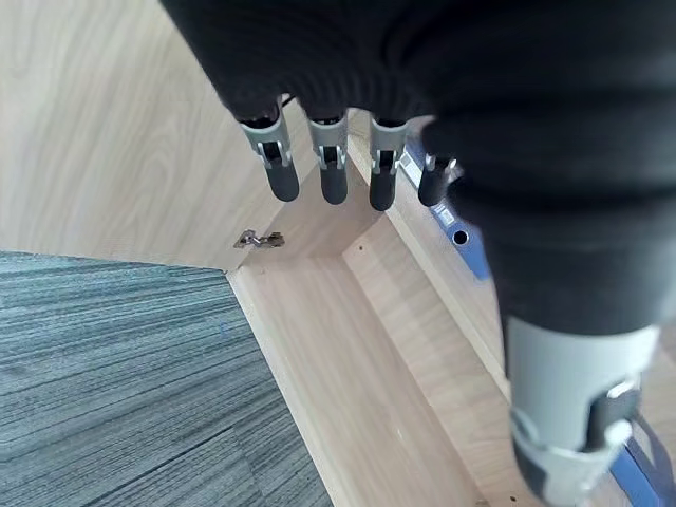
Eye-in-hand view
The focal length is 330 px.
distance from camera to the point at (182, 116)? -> 14.7 in
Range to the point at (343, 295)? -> 32.1 in
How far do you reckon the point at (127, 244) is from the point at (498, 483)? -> 30.9 in
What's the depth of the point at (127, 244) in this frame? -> 19.4 in
